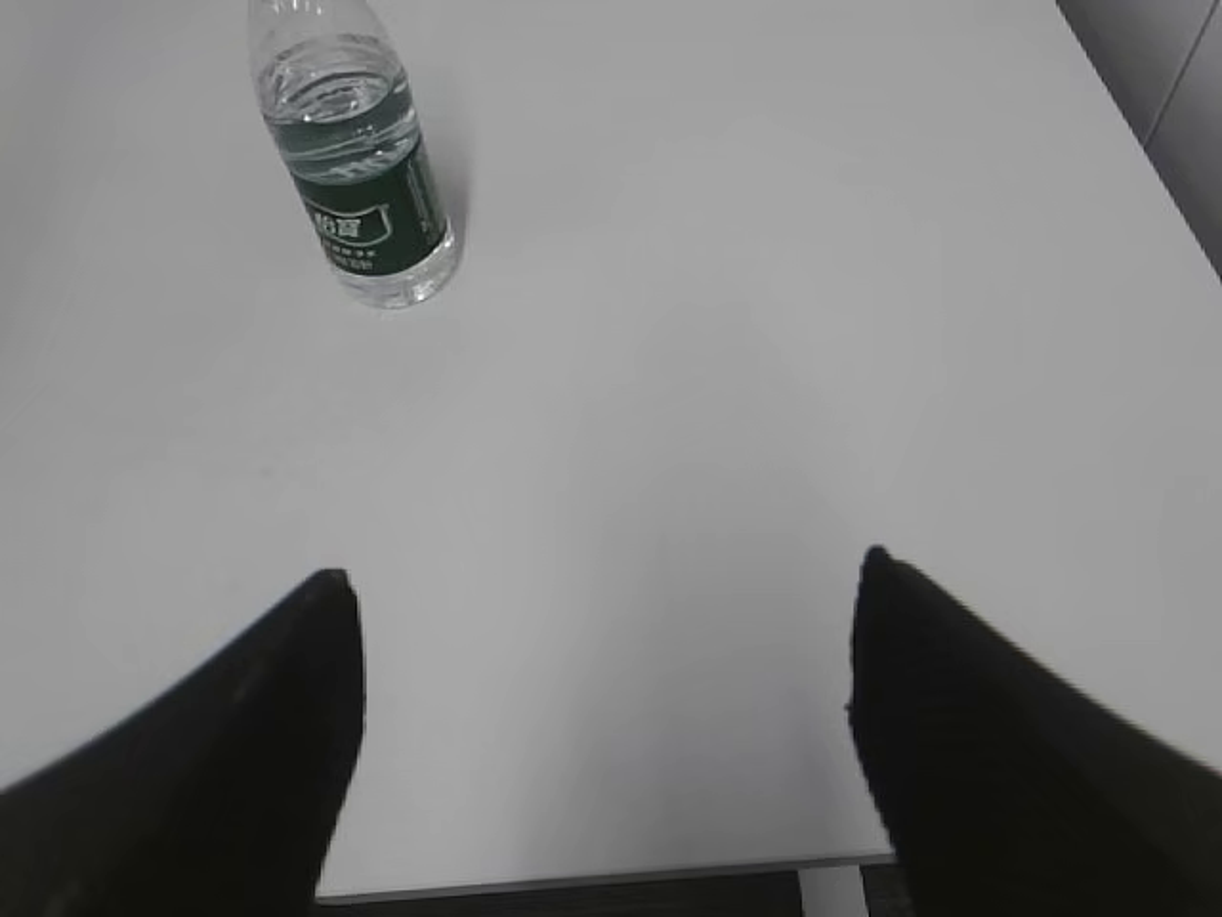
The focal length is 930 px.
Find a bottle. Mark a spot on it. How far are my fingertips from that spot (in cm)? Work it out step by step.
Where the fingertips would meet: pixel (606, 620), depth ≈ 12.1 cm
Bottle: pixel (333, 94), depth ≈ 35.7 cm
Ahead = object depth - fingertip depth = 35.7 - 12.1 = 23.6 cm
Right of the fingertips ≈ -10.6 cm
Down from the fingertips ≈ -15.0 cm
Straight-line distance = √(ahead² + right² + down²) = √(23.6² + (-10.6)² + (-15.0)²) = 29.9 cm
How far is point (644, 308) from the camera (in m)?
0.435
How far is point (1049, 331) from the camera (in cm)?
41.3
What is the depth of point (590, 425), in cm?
39.7
